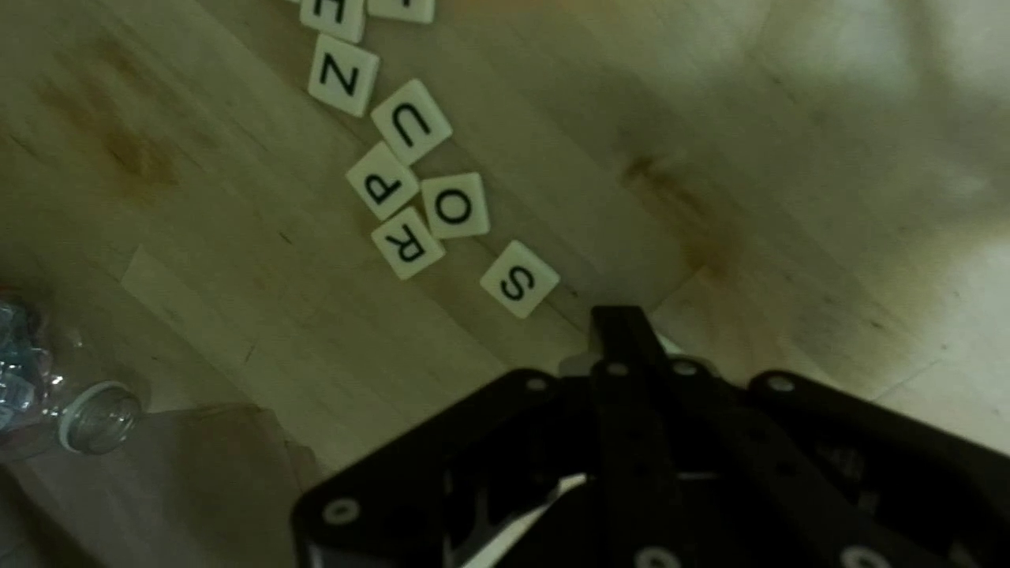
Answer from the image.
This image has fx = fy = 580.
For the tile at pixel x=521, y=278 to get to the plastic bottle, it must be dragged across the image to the left.
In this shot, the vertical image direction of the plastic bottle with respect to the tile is down.
